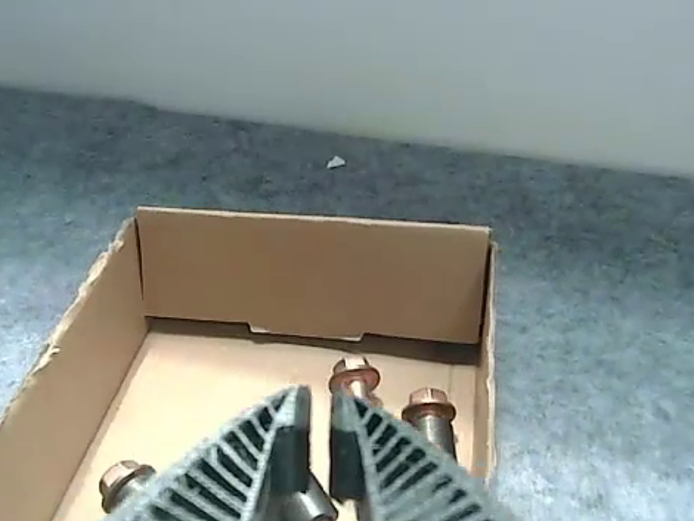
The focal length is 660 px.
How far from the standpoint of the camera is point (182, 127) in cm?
43.5

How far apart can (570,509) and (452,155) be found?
0.223 meters

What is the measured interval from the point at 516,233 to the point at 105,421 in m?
0.212

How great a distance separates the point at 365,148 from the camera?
40.5cm

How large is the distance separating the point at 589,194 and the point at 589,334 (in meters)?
0.103

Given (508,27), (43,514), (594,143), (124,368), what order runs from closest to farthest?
(43,514) → (124,368) → (508,27) → (594,143)

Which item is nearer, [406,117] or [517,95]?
[517,95]

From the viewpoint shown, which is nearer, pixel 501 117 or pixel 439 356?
pixel 439 356

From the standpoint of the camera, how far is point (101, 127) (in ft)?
1.442

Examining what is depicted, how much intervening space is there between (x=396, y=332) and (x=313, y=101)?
19.2 cm

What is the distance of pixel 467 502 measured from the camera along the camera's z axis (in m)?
0.092

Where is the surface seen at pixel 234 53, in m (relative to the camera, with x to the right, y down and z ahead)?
(-0.069, -0.126, 0.412)

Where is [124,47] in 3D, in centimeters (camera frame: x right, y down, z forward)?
(-14.2, -13.6, 43.6)

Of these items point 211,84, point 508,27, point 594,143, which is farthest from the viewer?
point 211,84

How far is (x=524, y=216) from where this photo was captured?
1.147 feet

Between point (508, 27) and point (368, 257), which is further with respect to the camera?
point (508, 27)

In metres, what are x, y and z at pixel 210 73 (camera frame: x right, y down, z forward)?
(-0.086, -0.118, 0.427)

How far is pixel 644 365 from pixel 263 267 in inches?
6.43

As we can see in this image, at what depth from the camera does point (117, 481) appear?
226 mm

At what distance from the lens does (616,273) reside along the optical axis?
0.314m

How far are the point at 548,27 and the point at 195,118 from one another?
227 mm

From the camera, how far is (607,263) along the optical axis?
32.0 centimetres

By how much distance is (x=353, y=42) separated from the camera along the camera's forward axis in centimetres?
38.0
